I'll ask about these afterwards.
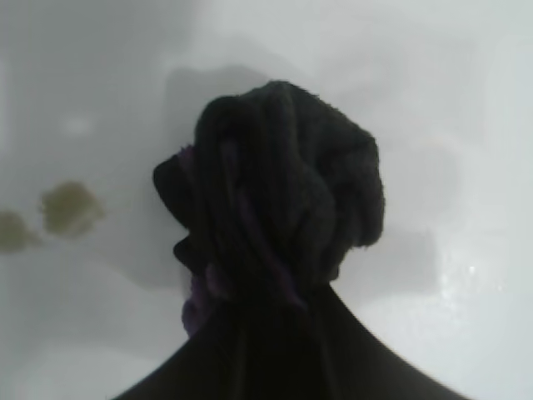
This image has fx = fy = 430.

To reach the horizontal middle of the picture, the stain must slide right.
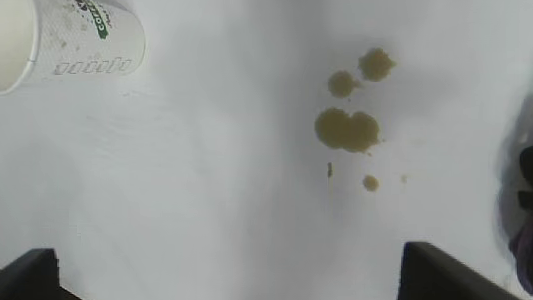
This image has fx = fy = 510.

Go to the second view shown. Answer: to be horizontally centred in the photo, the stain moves left.
